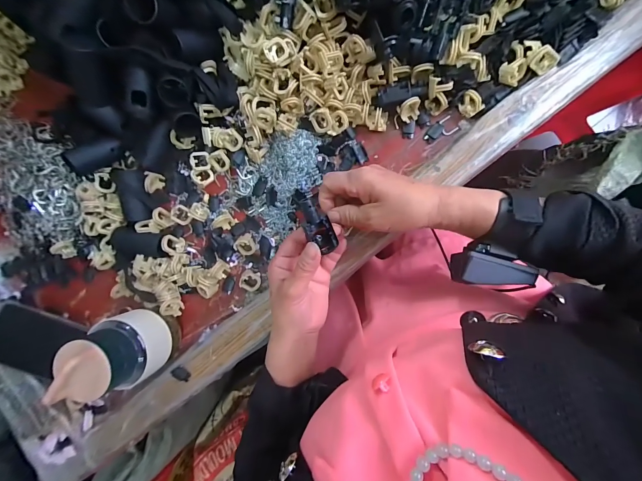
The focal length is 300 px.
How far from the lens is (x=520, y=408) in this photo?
151 mm

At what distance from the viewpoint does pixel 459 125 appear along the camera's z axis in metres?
0.331

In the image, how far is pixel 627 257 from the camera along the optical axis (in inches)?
8.55

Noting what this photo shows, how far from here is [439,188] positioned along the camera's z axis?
0.251 metres

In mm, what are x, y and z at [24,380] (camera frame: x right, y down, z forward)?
(-390, 184, 399)

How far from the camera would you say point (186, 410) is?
0.724 metres

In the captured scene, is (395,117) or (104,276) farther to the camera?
(104,276)

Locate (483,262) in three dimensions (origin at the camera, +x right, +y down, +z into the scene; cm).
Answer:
(14.3, 1.9, 25.9)

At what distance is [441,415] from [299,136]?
0.292 meters

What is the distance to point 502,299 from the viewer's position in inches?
12.94

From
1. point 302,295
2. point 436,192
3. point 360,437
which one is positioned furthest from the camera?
point 302,295

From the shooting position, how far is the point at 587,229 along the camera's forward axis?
229 millimetres

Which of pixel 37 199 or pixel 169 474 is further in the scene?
pixel 169 474

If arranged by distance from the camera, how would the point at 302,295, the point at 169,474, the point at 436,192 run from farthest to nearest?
1. the point at 169,474
2. the point at 302,295
3. the point at 436,192

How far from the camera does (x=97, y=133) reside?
360 mm

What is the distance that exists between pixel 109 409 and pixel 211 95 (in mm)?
431

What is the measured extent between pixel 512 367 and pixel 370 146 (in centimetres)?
26.3

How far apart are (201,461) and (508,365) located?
869 millimetres

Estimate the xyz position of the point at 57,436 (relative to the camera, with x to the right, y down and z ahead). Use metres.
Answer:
(-0.354, 0.263, 0.408)

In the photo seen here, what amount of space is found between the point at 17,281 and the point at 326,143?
47.0 centimetres

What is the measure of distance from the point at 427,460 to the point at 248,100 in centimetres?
35.8

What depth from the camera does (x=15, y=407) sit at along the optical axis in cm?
38.9
